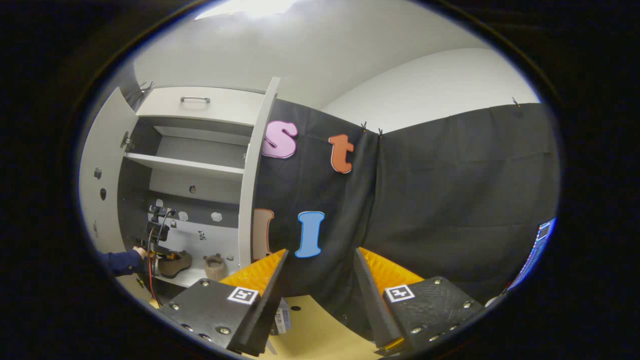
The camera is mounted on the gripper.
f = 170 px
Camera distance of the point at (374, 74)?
Approximately 1693 millimetres

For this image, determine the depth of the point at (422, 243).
Approximately 624 millimetres

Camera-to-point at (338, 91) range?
Approximately 2157 millimetres

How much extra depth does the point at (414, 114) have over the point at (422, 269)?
Approximately 543 millimetres

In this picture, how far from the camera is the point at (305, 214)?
Approximately 779 millimetres

